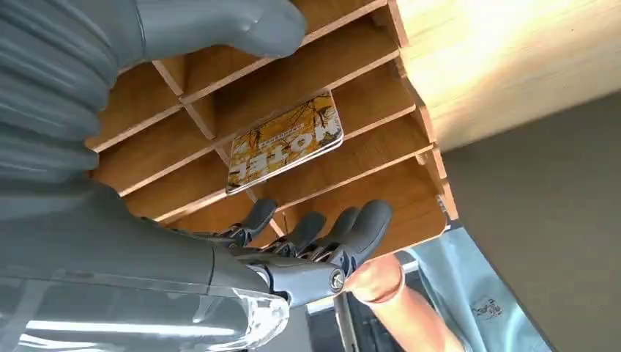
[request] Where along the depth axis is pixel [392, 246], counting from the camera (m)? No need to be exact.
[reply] approximately 0.21 meters
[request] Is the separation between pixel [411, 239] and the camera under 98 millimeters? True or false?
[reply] false
